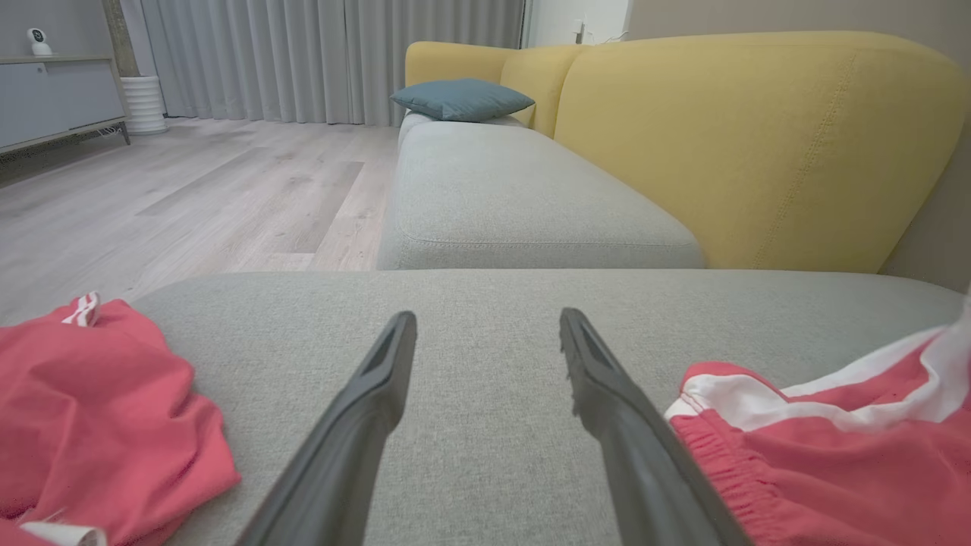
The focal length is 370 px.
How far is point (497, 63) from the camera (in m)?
2.465
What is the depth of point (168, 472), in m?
0.167
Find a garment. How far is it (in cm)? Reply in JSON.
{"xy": [116, 457], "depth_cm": 16.8}
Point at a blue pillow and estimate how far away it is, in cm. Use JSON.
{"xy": [466, 99], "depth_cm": 151.7}
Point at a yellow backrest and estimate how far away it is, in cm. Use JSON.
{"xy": [780, 133], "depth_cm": 55.1}
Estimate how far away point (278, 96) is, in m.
3.115
